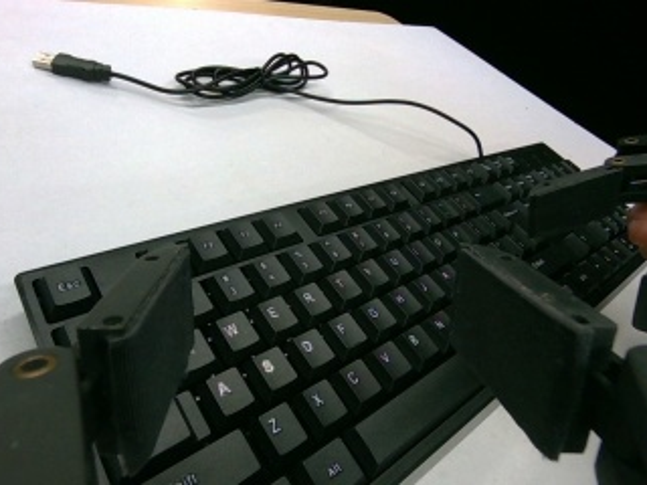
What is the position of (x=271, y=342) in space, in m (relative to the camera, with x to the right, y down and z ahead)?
(-0.020, 0.039, 0.168)

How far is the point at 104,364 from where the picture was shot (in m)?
0.066

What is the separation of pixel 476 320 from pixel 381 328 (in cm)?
9.6

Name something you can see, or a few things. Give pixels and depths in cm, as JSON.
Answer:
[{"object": "unplugged connector", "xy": [67, 67], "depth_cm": 26.5}]

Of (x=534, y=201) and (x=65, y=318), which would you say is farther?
(x=534, y=201)

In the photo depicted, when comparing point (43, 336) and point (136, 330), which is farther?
point (43, 336)

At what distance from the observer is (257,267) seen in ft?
0.609

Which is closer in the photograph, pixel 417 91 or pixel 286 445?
pixel 286 445

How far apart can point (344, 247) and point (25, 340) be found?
0.454 feet

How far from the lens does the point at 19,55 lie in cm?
26.6

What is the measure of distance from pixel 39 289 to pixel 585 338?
0.524 feet

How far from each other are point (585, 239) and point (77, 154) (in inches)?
12.97

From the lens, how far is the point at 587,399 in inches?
2.85

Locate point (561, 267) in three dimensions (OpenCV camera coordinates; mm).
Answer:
(145, 16, 280)

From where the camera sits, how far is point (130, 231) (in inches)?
7.98

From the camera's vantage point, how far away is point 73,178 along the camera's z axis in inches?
8.35

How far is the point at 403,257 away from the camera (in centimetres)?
22.7

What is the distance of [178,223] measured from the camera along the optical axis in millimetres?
217
